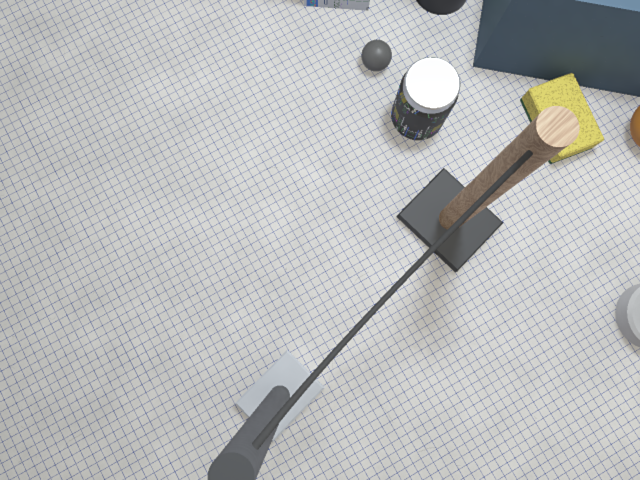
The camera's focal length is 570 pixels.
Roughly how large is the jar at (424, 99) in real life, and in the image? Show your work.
True span ≈ 10.6 cm
Endpoints: (406, 136), (444, 60)
Apparent span = √((444 - 406)² + (136 - 60)²) = 85 px
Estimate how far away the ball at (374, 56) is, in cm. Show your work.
True span ≈ 3.8 cm
Endpoints: (365, 66), (387, 44)
Apparent span = √((387 - 365)² + (66 - 44)²) = 31 px
Distance = focal length · true span / apparent span = 570 · 3.8 / 31 = 69.9 cm
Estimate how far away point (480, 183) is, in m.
0.524
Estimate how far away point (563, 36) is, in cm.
64.6
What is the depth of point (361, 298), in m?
0.699
